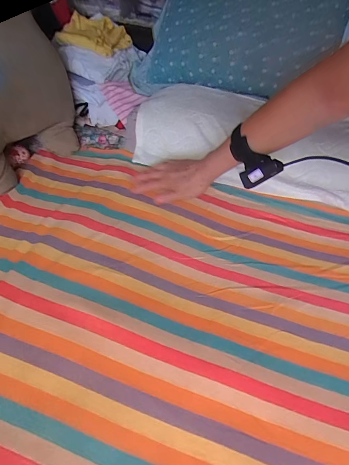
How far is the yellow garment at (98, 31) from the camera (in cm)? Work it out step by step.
Opposite edges: (64, 25), (132, 44)
Real span ≈ 19.7 cm
Span in pixels = √((132 − 64)² + (44 − 25)²) = 71 px
Focal length ≈ 310 px
Distance from the camera = focal length × real span ÷ span in pixels = 310 × 19.7 ÷ 71 = 86.0 cm
